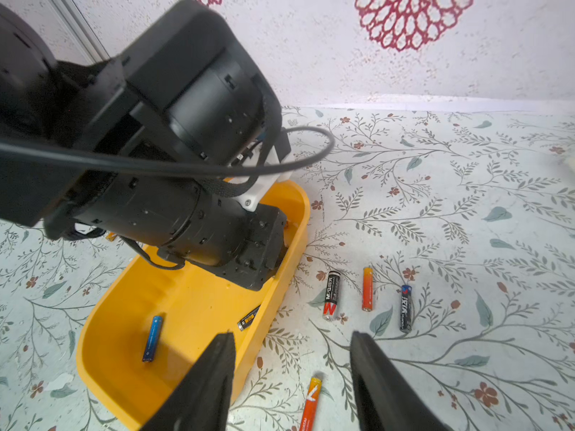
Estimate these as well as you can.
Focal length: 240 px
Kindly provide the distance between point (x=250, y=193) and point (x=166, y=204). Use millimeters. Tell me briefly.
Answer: Straight-line distance, point (x=250, y=193) to point (x=166, y=204): 68 millimeters.
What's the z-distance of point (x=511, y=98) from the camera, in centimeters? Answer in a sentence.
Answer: Point (x=511, y=98) appears at a camera distance of 39.3 centimeters.
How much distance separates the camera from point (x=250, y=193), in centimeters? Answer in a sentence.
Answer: The distance from the camera to point (x=250, y=193) is 19.1 centimeters.
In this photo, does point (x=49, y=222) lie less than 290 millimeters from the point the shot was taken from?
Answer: yes
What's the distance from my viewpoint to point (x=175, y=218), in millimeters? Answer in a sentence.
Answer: Along the camera's viewing axis, point (x=175, y=218) is 144 millimeters out.
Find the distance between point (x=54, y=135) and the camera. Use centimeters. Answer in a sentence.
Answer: Point (x=54, y=135) sits 9.6 centimeters from the camera.
